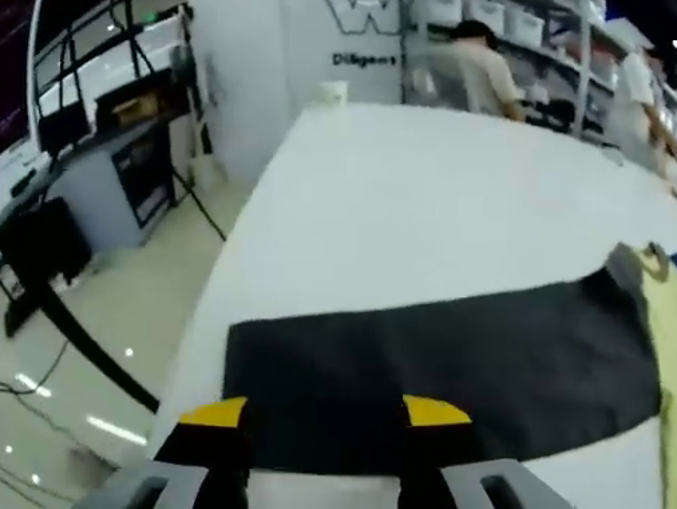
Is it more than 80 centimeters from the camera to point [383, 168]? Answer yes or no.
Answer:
No.
